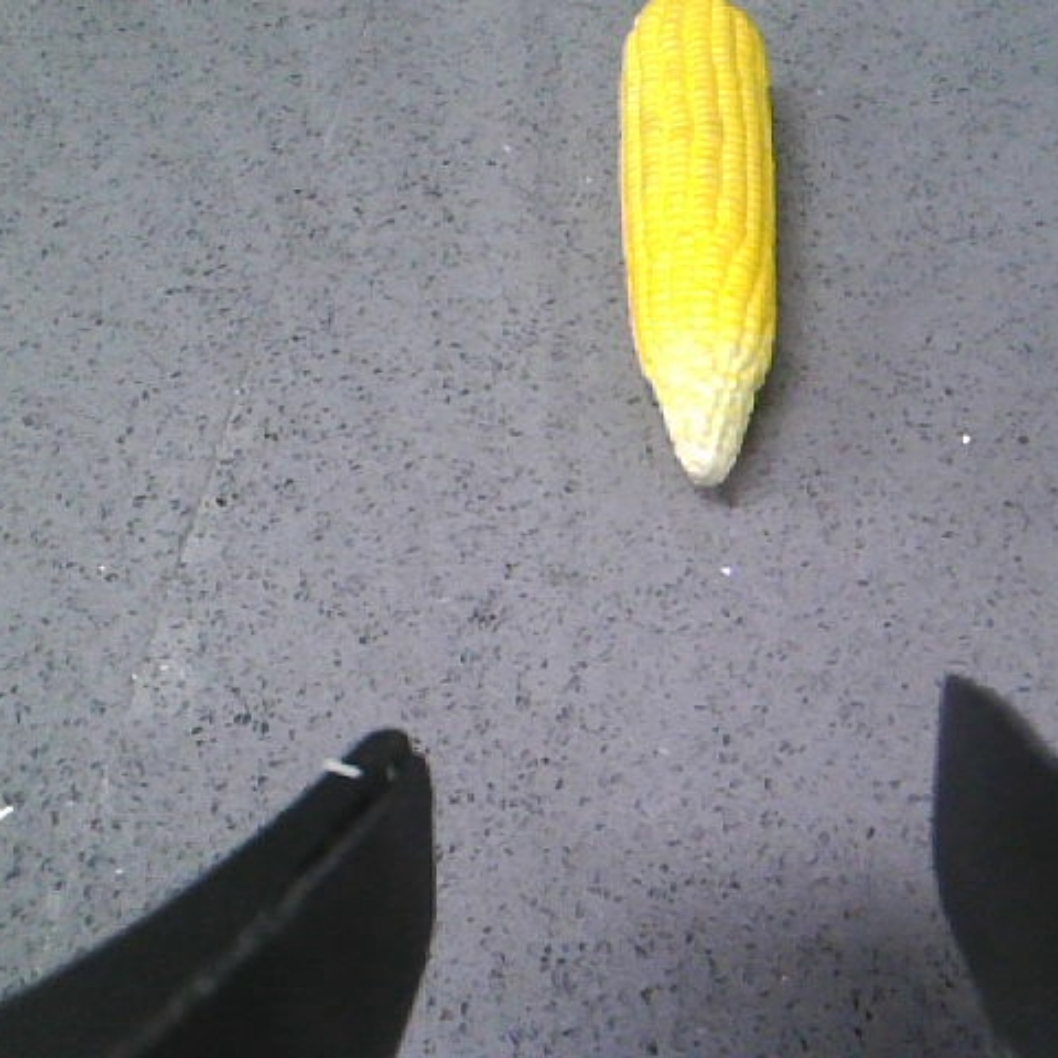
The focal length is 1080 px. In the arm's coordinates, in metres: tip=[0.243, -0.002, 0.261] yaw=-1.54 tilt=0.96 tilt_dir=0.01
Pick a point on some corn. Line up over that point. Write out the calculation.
Corn: at (699, 148)
Where the gripper would land: (681, 1033)
Error right in the picture ≈ 0.008 m
Error up in the picture ≈ 0.233 m
Picture right, in the arm's axes = (cos(yaw), sin(yaw)) = (cos(-1.54), sin(-1.54)) = (0.031, -1.000)
Picture up, in the arm's axes = (-sin(yaw), cos(yaw)) = (1.000, 0.031)
Move = error right × picture right + error up × picture up = 0.008 × (0.031, -1.000) + 0.233 × (1.000, 0.031) = (0.233, -0.001) m
Goal = tip + move = (0.243, -0.002) + (0.233, -0.001) = (0.476, -0.003) m
Distance to move = √(0.233² + (-0.001)²) = 0.233 m
Already lined up (within 0.02 m)? 0.233 ≥ 0.02, so no
